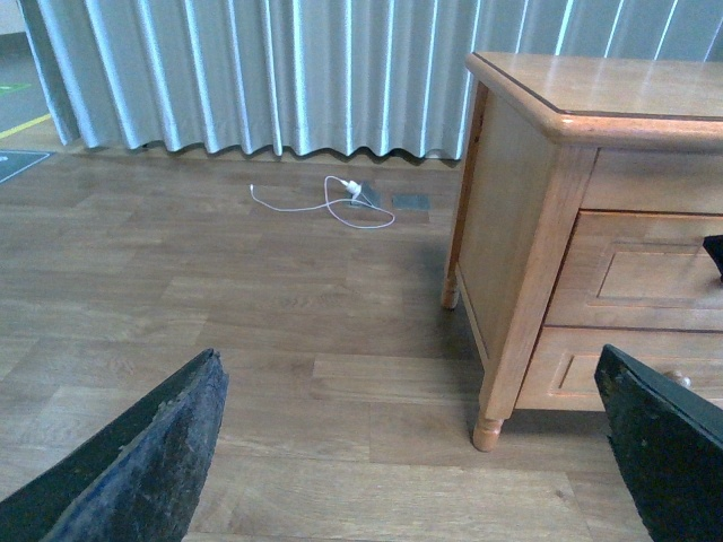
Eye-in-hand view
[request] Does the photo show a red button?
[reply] No.
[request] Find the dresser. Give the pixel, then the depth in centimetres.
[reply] (531,226), 47 cm
